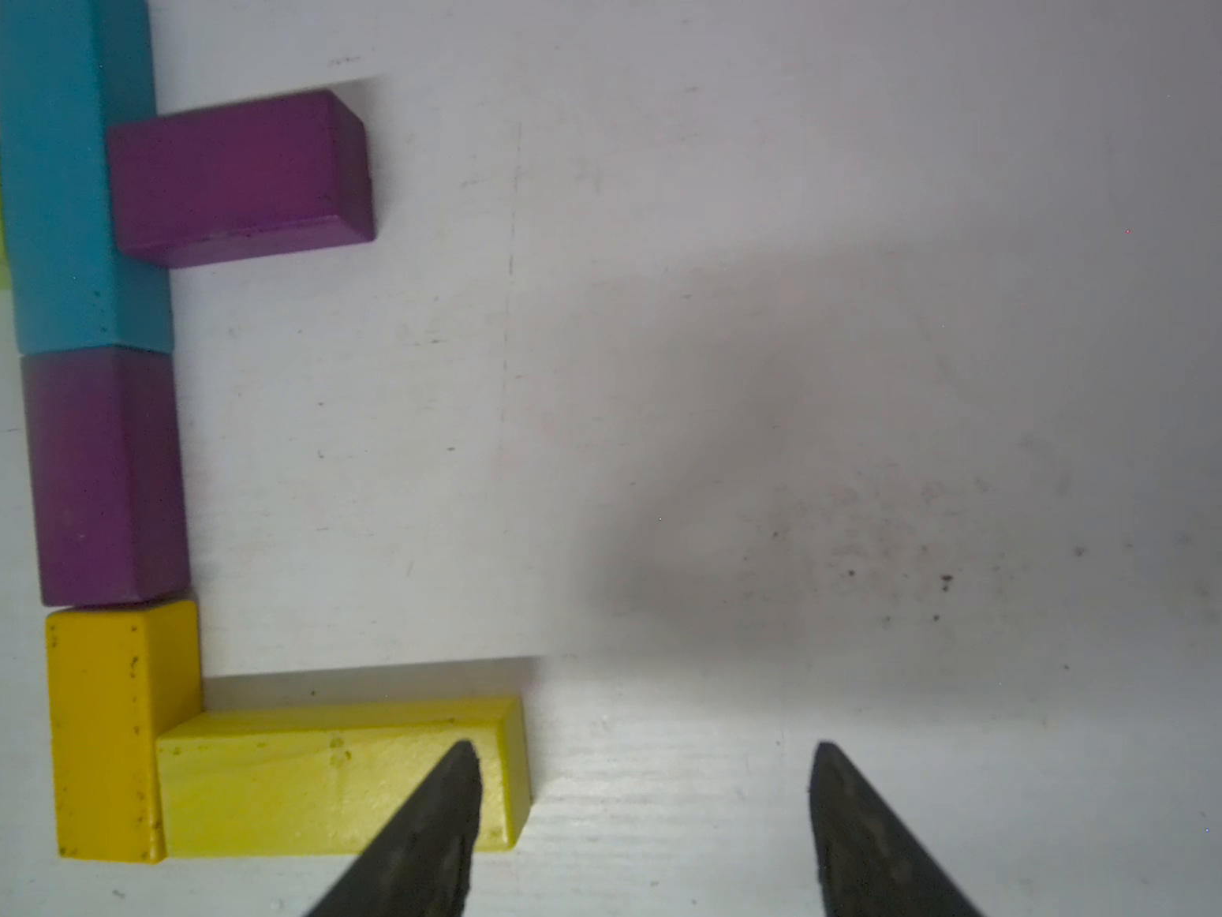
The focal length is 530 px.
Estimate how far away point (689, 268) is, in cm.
12.9
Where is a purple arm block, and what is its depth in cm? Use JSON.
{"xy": [232, 182], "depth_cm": 12.5}
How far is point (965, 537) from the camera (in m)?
0.124
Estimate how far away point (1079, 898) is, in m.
0.123
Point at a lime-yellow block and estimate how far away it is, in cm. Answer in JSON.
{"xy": [295, 780], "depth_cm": 12.9}
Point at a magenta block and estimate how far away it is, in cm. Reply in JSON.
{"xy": [101, 399], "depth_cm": 13.1}
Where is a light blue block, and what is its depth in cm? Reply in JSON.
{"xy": [74, 84], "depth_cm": 13.0}
